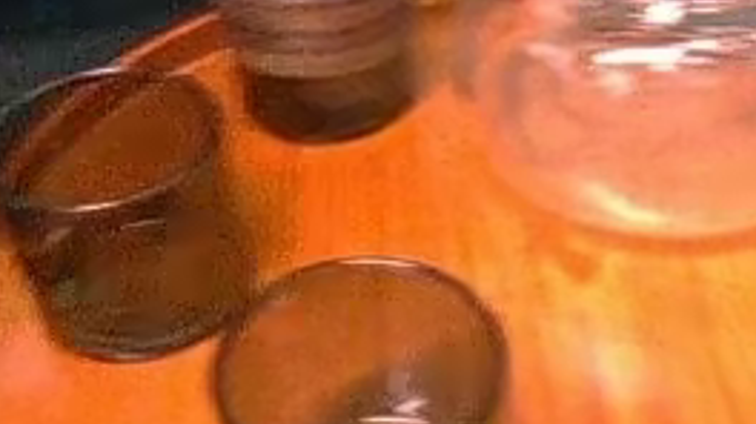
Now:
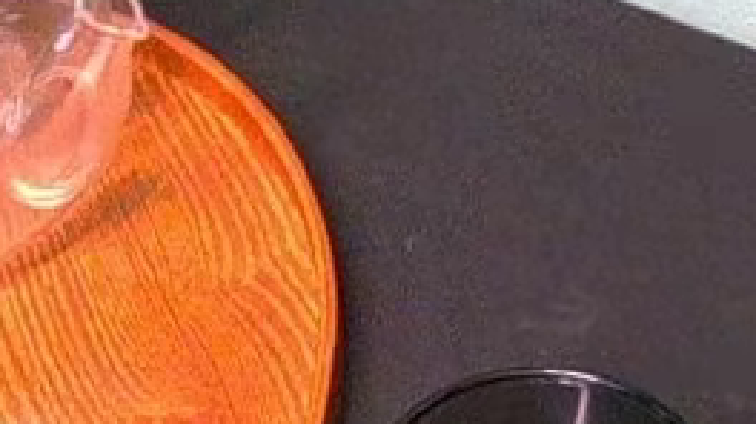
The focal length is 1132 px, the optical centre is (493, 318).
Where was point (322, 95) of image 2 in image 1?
out of view
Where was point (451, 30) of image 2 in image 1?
out of view
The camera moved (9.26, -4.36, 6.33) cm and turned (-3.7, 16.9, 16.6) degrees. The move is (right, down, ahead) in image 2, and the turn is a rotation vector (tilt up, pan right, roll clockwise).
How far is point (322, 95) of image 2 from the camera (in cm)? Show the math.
In image 1: out of view, so can't triangulate
Estimated depth: about 35.8 cm
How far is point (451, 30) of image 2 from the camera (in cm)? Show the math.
In image 1: out of view, so can't triangulate
Estimated depth: about 38.1 cm
